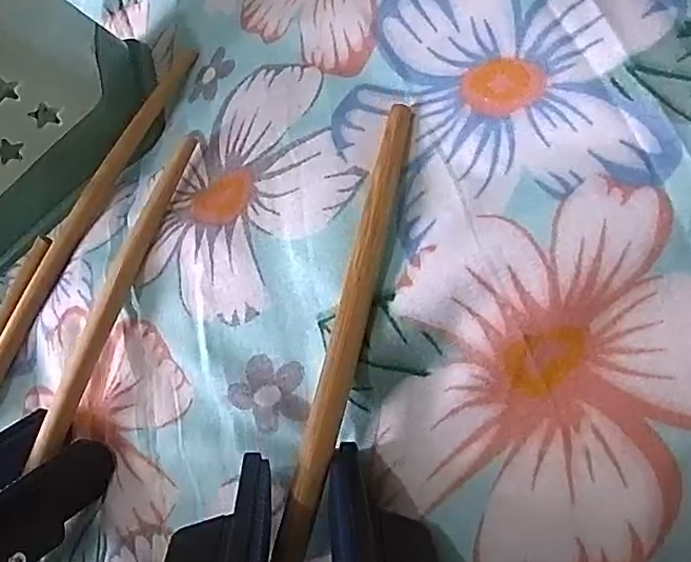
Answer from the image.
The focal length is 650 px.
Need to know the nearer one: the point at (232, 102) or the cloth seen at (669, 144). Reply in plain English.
Measured from the camera, the closer of the point at (232, 102) and the cloth seen at (669, 144) is the cloth seen at (669, 144).

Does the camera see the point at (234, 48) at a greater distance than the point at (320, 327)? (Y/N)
Y.

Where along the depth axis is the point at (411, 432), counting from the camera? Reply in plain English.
The photo places the point at (411, 432) at a depth of 0.113 m.

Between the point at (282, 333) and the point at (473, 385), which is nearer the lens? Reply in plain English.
Of the two, the point at (473, 385) and the point at (282, 333), the one nearest the camera is the point at (473, 385).

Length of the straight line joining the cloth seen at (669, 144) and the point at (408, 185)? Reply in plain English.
Straight-line distance, the cloth seen at (669, 144) to the point at (408, 185): 0.052 m.

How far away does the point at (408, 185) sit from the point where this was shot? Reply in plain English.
The point at (408, 185) sits 0.129 m from the camera.

